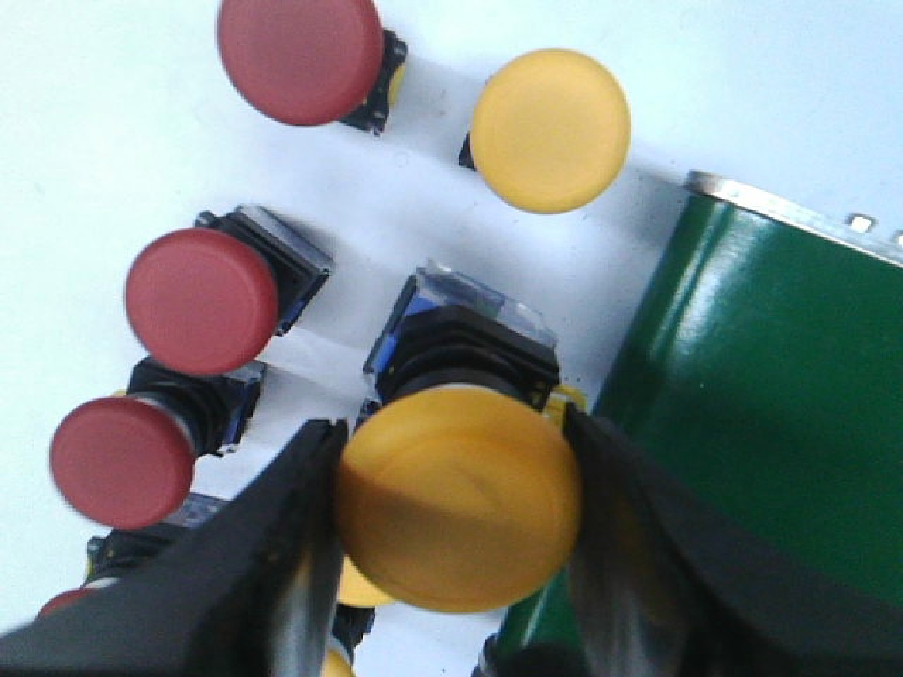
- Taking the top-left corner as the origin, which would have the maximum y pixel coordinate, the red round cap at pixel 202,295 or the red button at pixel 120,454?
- The red button
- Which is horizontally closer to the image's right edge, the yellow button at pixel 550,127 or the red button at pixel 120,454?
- The yellow button
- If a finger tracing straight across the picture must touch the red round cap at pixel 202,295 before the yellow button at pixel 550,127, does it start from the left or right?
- Left
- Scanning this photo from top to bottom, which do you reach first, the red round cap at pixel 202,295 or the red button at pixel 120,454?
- The red round cap
